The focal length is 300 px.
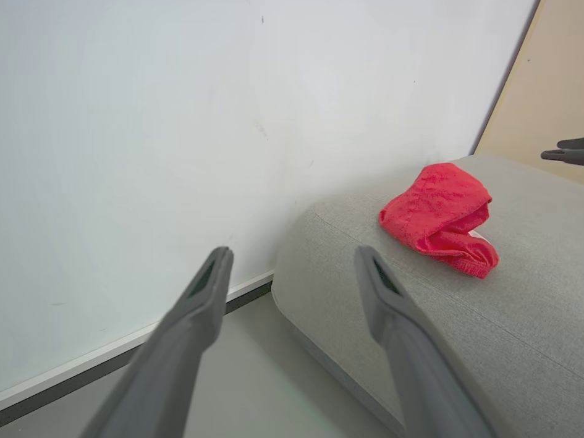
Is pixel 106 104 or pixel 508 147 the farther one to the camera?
pixel 508 147

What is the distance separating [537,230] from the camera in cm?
51.9

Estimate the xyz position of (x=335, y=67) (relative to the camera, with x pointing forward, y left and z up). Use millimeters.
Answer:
(619, -87, 307)

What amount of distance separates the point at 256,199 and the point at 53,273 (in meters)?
0.36

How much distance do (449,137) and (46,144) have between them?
1368mm

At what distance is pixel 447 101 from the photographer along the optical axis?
3.598 feet

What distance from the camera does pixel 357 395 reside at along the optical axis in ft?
1.73

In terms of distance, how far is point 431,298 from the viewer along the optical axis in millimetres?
409

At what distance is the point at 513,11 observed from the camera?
1172mm

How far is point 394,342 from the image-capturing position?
0.238 ft

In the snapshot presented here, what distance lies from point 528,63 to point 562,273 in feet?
4.51

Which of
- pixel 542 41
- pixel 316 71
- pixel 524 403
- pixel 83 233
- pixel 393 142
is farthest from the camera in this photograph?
pixel 542 41

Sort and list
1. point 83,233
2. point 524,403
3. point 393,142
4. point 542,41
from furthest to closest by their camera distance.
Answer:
point 542,41
point 393,142
point 83,233
point 524,403

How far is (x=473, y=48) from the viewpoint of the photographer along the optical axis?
1054 mm

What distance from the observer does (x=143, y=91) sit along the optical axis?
0.39 m

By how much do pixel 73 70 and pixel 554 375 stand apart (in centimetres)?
64.1

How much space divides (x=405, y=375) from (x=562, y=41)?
179.4 cm

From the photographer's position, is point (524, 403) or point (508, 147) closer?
point (524, 403)

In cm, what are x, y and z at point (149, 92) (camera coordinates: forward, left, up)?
(39.4, 18.7, 16.7)

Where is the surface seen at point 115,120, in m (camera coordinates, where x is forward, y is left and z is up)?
(0.377, 0.225, 0.125)

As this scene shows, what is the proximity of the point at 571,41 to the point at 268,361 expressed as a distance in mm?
1699

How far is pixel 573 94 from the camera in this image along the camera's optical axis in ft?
4.14

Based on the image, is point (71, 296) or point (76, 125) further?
point (71, 296)
